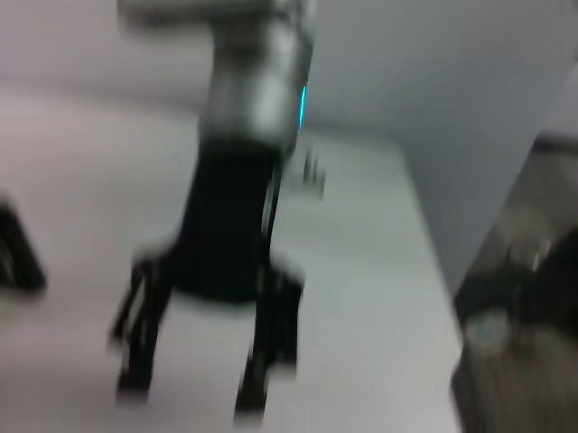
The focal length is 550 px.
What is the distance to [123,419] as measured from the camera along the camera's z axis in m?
0.378

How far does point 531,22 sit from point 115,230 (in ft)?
1.920

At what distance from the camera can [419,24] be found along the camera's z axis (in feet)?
2.376

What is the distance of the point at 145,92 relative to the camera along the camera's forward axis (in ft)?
2.460

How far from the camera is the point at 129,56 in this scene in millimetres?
751

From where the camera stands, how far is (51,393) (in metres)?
0.385

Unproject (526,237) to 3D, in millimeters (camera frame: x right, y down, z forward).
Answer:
(828, 61, 1887)

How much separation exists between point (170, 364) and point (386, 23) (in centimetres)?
52.6

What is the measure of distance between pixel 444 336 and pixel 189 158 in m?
0.343

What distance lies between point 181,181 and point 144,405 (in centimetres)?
27.5

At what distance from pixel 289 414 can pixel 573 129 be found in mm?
2325

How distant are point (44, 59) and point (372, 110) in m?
0.459

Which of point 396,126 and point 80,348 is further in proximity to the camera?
point 396,126

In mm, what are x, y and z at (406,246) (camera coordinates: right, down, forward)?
(130, 29, 581)

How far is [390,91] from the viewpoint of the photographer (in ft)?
2.575

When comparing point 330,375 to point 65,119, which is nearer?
point 330,375

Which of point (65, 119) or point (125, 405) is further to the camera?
point (65, 119)

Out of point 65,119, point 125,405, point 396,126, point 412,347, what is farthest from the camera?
point 396,126

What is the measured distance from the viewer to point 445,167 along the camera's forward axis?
0.869 m

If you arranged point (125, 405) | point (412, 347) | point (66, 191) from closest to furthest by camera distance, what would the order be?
point (125, 405), point (412, 347), point (66, 191)

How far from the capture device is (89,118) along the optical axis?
67.4 centimetres

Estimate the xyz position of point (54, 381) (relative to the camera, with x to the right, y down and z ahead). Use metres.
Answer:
(-0.161, 0.114, 0.393)

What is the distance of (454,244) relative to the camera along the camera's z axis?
0.988 metres
